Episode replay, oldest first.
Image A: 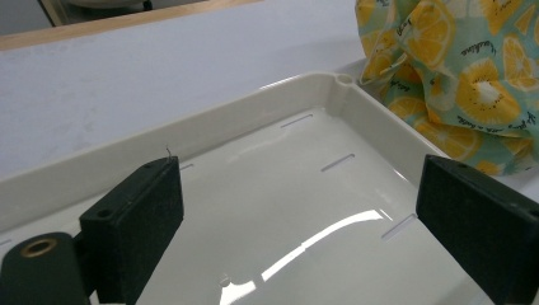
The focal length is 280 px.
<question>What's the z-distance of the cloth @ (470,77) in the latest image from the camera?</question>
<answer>0.183 m</answer>
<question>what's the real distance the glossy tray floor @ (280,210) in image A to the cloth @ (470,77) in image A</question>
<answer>0.157 m</answer>
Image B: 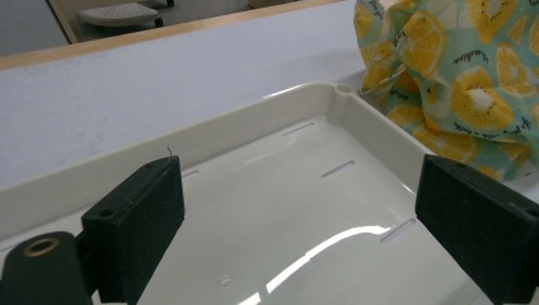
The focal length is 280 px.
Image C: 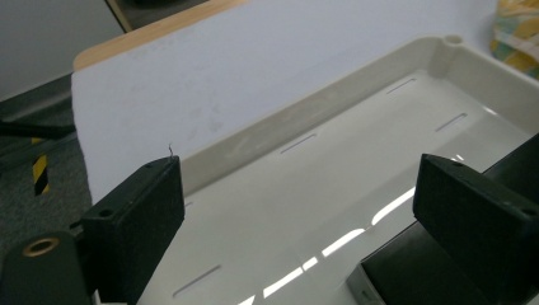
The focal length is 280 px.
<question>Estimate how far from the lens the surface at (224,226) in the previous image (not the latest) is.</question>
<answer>0.190 m</answer>
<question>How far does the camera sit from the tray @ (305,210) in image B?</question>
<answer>0.201 m</answer>
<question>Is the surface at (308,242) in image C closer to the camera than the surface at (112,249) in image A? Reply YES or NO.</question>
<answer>NO</answer>
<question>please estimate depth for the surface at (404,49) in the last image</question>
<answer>0.241 m</answer>
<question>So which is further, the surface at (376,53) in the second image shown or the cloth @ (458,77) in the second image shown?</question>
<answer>the surface at (376,53) in the second image shown</answer>
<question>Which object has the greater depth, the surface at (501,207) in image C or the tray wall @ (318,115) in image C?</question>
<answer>the tray wall @ (318,115) in image C</answer>
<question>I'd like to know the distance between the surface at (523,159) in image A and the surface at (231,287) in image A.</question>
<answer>0.224 m</answer>
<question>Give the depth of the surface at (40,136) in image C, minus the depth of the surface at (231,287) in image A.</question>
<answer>0.872 m</answer>
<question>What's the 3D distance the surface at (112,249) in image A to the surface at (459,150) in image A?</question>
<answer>0.238 m</answer>
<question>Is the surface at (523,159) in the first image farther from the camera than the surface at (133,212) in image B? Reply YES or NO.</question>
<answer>YES</answer>
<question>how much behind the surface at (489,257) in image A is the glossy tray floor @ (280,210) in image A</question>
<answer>0.124 m</answer>
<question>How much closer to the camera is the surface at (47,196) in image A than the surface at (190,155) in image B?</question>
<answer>0.046 m</answer>
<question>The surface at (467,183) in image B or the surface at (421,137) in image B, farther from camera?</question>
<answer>the surface at (421,137) in image B</answer>
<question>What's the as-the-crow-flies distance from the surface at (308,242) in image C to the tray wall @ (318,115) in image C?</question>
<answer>0.109 m</answer>
